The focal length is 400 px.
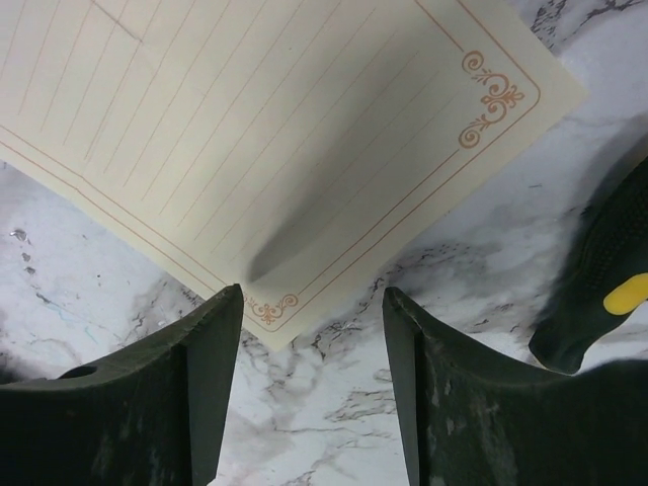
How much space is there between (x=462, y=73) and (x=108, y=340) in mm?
194

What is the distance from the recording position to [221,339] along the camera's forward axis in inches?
4.56

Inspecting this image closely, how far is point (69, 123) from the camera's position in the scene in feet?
0.448

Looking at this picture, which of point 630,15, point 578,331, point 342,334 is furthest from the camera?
point 342,334

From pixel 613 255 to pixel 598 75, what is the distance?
0.049m

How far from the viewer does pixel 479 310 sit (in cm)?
15.0

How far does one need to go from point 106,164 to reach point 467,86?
12.5 cm

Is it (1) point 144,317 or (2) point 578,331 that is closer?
(2) point 578,331

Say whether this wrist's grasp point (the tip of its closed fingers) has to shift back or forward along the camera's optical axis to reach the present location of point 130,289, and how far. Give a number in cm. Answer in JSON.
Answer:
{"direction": "forward", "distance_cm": 2.5}

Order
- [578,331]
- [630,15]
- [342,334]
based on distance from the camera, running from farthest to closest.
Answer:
[342,334], [578,331], [630,15]

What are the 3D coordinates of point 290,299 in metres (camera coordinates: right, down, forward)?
(-0.015, 0.022, 0.162)

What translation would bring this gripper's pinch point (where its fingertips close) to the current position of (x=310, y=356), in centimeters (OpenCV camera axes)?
(-0.2, 3.0, 2.9)

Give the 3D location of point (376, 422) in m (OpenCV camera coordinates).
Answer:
(0.024, 0.087, 0.195)

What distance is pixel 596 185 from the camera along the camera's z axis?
120 millimetres

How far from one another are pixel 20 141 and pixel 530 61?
17.2 centimetres

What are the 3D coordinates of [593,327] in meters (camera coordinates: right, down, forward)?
(0.085, 0.026, 0.125)

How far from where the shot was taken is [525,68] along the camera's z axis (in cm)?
10.7

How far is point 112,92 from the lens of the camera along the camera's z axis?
0.422ft

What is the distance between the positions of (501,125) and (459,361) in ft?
0.241

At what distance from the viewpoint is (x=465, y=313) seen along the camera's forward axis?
0.500ft

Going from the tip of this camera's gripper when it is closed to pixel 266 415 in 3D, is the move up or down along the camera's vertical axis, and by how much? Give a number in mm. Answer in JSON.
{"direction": "down", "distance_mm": 69}

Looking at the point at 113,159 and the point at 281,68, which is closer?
the point at 281,68

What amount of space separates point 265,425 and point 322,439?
3.1 cm

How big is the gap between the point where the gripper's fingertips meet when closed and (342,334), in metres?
0.029

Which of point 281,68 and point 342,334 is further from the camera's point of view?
point 342,334

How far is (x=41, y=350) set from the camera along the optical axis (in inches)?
8.20

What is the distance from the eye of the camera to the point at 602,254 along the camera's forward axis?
112 mm
